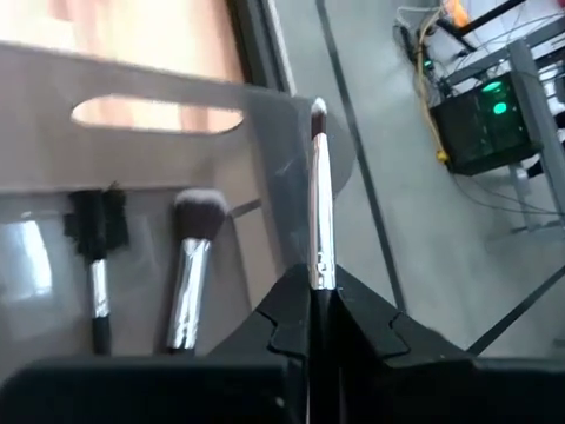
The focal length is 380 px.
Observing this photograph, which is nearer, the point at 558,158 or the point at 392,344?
the point at 392,344

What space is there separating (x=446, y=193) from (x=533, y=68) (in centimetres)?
89.8

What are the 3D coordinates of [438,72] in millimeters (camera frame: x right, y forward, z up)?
(1115, 2734, 996)

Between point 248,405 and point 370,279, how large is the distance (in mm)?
1711

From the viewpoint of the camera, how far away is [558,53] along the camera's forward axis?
2.497 m

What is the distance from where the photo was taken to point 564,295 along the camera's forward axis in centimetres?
340.2

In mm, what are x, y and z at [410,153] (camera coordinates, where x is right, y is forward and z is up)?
(732, 2199, 334)

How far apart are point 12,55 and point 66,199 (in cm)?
8.6

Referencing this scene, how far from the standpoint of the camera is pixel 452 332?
2.037 metres

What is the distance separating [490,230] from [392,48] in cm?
143.2

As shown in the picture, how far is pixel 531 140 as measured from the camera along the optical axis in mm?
2206

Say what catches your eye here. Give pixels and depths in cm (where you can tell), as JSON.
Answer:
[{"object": "thin paintbrush", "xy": [318, 190]}, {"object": "metal ferrule", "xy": [321, 262], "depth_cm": 9.5}]

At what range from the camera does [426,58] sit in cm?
267.3

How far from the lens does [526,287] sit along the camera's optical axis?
2910 millimetres

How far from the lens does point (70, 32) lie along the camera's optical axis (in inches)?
6.75

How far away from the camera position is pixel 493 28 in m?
2.805

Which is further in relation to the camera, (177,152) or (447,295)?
(447,295)

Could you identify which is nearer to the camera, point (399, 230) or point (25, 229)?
point (25, 229)
